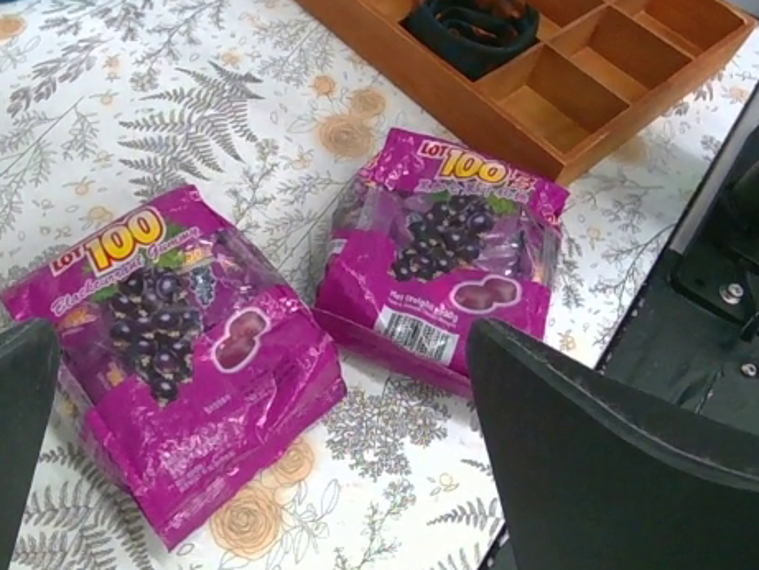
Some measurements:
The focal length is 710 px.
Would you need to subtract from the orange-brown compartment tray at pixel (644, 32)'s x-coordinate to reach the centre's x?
yes
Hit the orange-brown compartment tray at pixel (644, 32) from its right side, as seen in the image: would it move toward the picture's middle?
yes
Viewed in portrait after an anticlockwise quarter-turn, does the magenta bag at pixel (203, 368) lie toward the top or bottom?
bottom
